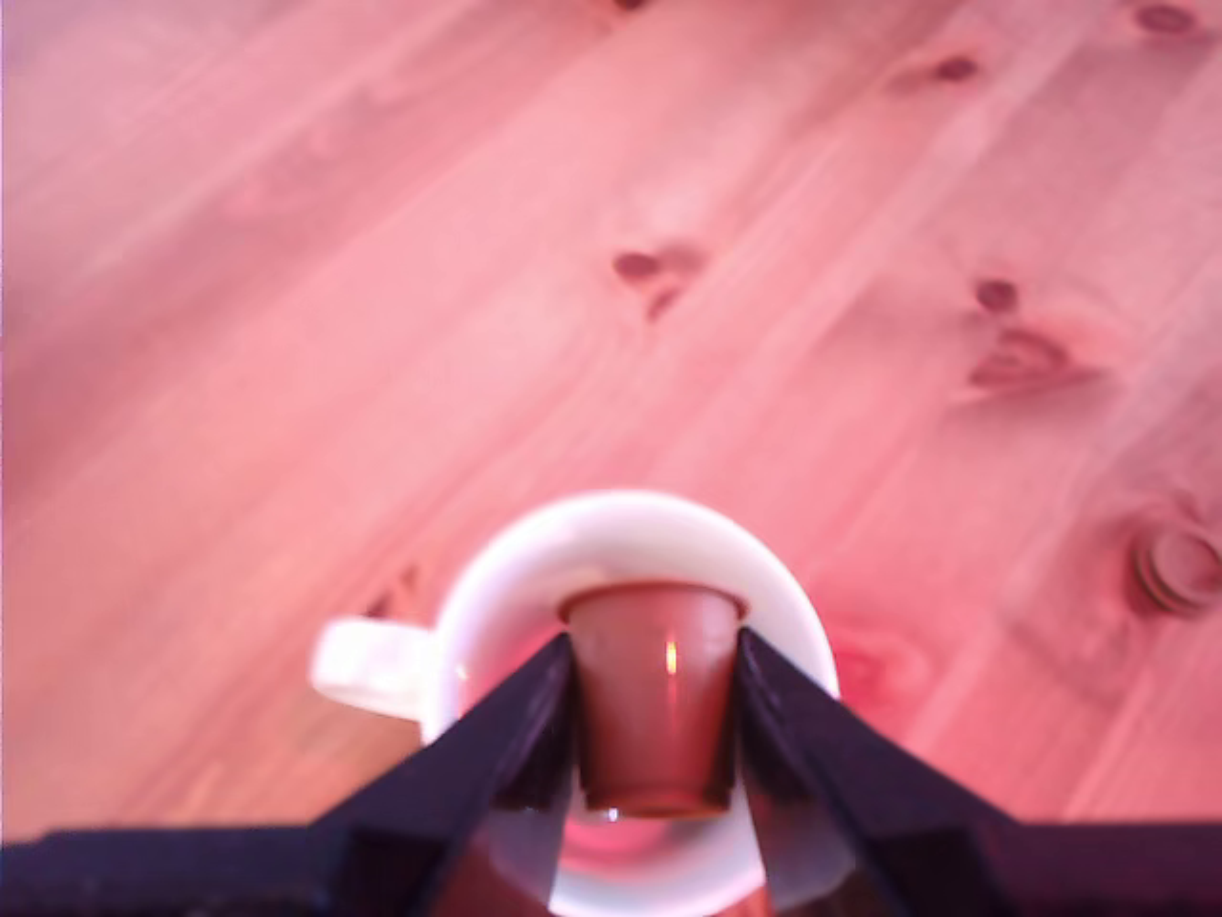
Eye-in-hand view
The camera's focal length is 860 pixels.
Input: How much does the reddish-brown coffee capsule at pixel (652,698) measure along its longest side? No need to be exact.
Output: ~0.03 m
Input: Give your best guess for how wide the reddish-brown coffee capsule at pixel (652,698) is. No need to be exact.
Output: ~0.02 m
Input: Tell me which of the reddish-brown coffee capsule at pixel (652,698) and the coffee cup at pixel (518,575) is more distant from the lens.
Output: The coffee cup
